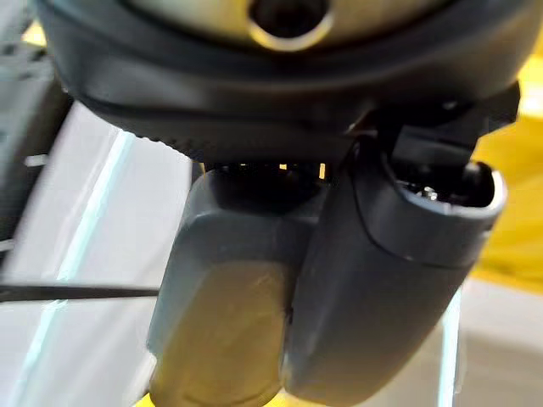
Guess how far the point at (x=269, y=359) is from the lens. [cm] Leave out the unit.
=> 9.9
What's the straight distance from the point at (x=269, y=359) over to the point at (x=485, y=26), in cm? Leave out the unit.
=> 11.0
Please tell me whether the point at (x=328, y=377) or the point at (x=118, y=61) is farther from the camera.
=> point at (x=328, y=377)
